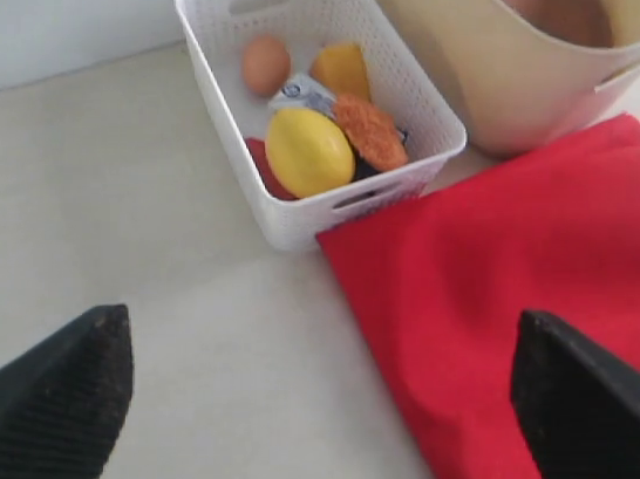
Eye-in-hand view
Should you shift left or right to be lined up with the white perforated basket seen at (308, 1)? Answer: left
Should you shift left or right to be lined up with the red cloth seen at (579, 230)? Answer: right
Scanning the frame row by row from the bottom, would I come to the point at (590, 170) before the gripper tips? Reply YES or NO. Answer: NO
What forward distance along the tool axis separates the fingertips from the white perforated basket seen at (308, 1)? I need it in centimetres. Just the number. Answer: 42.6
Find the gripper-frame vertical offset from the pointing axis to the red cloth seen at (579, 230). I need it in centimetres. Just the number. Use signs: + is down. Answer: 10.8
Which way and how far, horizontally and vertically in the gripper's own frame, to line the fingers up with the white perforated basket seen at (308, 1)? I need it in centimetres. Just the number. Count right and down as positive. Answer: (-1.4, -5.3)
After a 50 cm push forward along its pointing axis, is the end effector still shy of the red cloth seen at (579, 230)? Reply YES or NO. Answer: NO
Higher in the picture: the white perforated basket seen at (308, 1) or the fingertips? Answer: the white perforated basket seen at (308, 1)
